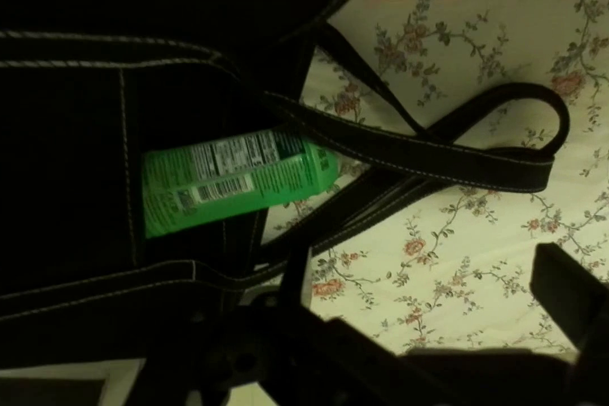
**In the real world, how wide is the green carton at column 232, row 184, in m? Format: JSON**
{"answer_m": 0.060}

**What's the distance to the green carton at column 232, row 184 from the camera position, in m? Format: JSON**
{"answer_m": 0.311}

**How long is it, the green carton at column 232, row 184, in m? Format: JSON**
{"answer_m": 0.146}

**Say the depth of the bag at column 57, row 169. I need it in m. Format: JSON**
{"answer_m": 0.278}

